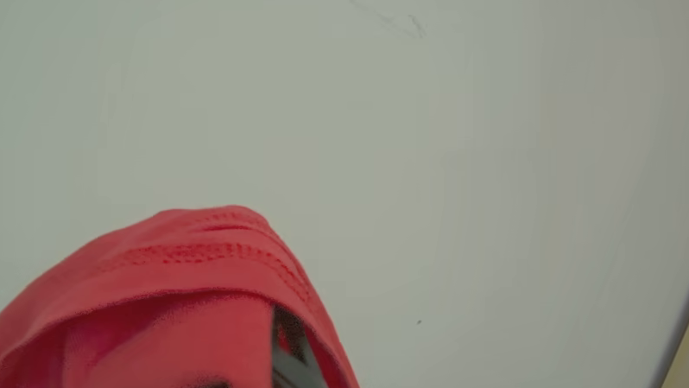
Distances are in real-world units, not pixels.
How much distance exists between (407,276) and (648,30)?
18.12 inches

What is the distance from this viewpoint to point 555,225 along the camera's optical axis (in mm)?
586

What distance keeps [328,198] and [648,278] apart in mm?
663

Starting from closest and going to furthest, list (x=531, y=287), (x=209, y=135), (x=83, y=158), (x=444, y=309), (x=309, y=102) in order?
(x=83, y=158)
(x=209, y=135)
(x=309, y=102)
(x=444, y=309)
(x=531, y=287)

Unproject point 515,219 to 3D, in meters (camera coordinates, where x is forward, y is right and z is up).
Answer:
(0.542, 0.197, -0.032)

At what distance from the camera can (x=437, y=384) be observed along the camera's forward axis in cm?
47.0

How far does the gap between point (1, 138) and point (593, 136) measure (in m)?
0.628

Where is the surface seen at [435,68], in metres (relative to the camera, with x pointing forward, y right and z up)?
(0.431, 0.079, 0.112)

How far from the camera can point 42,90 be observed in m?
0.238

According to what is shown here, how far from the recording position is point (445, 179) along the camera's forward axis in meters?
0.458

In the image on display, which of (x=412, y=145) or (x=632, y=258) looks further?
(x=632, y=258)

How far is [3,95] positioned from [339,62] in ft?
0.764

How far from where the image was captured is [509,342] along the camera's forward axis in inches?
22.77

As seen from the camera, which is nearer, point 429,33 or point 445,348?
point 429,33

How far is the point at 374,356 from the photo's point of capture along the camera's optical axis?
40.3 cm

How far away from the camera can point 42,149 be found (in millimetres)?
240

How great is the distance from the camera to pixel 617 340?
745mm

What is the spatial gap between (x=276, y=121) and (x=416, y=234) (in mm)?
194

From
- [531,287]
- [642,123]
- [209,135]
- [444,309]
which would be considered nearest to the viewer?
[209,135]

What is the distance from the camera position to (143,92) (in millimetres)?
270

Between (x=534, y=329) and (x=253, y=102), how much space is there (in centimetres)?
50.5

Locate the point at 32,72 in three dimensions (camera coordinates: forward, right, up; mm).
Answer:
(235, -186, 76)

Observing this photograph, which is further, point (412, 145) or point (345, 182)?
point (412, 145)
